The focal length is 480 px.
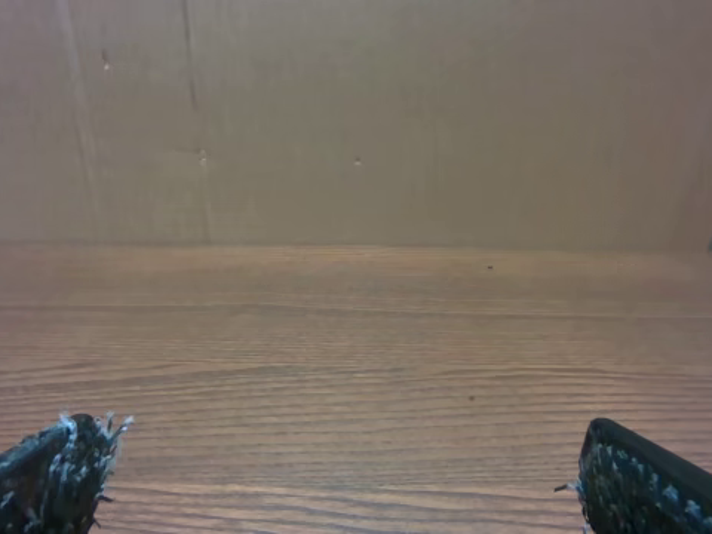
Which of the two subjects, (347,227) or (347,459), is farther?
(347,227)

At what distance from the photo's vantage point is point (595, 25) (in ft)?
1.761

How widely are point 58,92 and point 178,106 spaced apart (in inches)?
5.60

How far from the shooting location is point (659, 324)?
0.482 m

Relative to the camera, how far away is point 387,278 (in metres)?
0.561

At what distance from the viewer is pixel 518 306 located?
51.0cm

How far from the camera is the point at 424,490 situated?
0.302 metres

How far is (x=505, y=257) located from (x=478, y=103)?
0.194 meters

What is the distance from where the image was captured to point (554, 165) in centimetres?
60.3

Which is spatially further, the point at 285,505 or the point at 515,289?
the point at 515,289

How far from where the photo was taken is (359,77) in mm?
559

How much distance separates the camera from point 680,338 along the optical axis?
0.458m

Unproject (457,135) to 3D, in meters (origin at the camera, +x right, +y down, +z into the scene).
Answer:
(0.124, -0.160, 0.587)

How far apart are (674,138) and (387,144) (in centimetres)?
35.1

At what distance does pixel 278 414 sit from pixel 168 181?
14.81 inches

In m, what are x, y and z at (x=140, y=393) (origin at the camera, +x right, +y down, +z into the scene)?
(-0.169, 0.100, 0.374)

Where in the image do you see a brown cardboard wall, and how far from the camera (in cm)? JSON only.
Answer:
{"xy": [353, 120], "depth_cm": 57.9}

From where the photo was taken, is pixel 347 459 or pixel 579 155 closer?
pixel 347 459
